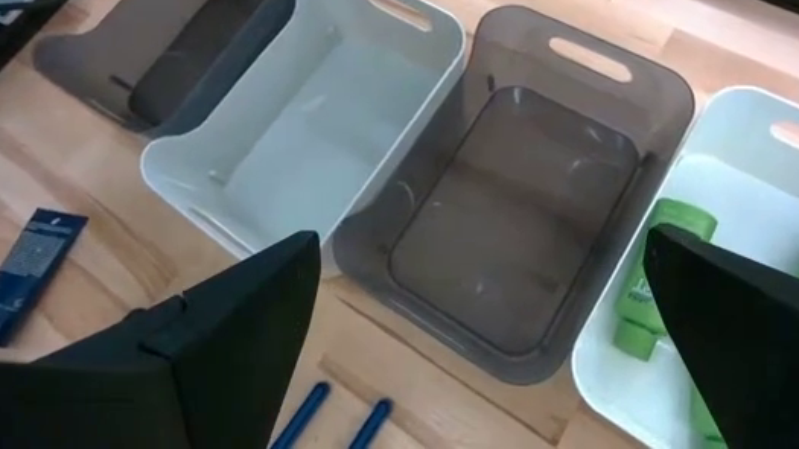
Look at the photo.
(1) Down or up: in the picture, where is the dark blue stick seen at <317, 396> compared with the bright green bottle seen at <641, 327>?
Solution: Down.
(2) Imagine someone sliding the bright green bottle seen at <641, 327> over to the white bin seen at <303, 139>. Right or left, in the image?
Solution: Left.
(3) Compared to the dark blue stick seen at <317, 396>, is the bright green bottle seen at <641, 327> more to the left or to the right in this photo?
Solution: Right.
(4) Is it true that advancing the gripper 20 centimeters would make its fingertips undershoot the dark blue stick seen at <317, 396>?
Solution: No.
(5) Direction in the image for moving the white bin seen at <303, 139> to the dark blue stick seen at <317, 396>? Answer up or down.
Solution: Down.
